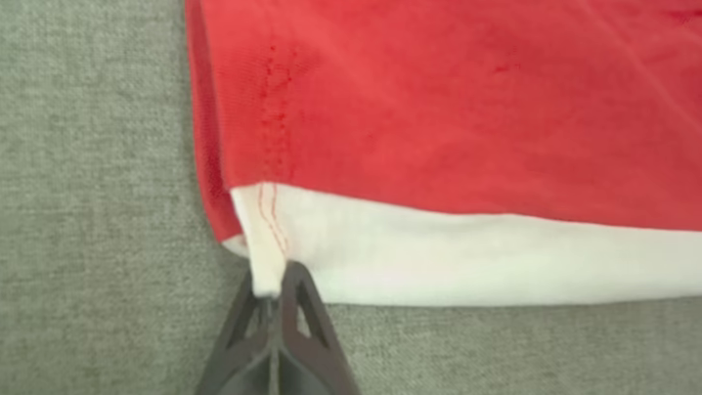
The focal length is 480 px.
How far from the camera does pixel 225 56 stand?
3.89 inches

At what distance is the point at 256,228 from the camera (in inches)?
3.63

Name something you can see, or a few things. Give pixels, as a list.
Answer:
- white band (575, 260)

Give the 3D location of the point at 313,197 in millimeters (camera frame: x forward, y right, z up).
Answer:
(102, -8, 0)

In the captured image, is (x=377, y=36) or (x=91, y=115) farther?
(x=377, y=36)

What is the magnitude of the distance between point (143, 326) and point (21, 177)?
0.035m

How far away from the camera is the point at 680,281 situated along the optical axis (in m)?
0.143

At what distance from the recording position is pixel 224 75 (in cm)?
9.8

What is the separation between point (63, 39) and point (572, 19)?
0.423 ft

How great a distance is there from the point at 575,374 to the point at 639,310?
0.029 meters

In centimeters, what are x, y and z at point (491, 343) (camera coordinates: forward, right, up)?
(11.7, 3.2, -3.4)

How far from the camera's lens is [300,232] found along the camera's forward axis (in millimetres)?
100

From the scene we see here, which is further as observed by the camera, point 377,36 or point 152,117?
point 377,36

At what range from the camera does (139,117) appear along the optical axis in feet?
0.289

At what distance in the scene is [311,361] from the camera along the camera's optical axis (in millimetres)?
72

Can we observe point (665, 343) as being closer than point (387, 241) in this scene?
No

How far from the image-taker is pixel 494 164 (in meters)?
0.124

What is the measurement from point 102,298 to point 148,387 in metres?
0.019
